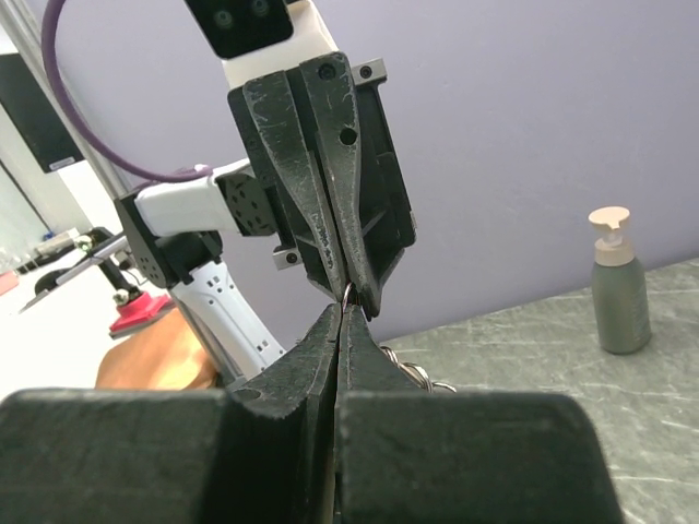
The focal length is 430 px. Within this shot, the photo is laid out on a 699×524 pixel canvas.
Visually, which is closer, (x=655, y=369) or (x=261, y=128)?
(x=261, y=128)

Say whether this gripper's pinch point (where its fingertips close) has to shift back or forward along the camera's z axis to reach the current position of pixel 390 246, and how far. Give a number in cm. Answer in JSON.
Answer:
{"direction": "forward", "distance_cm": 7.2}

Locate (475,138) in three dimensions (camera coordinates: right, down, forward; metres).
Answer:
(0.196, -0.203, 0.713)

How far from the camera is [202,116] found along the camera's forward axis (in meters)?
0.713

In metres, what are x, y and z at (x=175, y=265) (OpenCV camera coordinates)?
(-0.217, 0.007, 0.510)

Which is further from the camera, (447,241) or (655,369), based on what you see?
(447,241)

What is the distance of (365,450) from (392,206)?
7.69 inches

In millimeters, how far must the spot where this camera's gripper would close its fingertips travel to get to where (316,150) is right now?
81

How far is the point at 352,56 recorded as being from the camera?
2.193ft

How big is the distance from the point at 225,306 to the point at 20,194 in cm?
304.4

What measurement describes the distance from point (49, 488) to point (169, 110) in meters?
0.788

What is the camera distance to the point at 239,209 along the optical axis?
365 mm

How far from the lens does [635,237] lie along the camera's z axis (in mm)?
772

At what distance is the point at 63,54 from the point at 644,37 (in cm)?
90.7

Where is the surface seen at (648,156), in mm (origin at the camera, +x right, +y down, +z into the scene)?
(487, -173, 712)

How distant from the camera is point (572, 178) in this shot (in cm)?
73.3

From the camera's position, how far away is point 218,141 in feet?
2.396

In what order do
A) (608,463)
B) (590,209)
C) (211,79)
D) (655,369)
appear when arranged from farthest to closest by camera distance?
(590,209) > (211,79) > (655,369) > (608,463)

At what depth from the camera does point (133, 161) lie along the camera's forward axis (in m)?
0.753

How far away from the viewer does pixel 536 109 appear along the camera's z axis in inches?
27.14

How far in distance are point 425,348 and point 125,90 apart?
68.2 centimetres

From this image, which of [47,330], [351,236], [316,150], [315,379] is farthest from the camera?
[47,330]

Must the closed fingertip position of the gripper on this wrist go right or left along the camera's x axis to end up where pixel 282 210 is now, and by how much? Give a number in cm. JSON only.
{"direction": "left", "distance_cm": 3.5}

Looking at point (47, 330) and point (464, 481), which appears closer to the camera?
point (464, 481)

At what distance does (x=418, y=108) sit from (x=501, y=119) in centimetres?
13.7

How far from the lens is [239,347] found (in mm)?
551

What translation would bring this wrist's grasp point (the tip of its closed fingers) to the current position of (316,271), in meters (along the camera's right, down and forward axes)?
(-0.015, -0.013, 0.058)
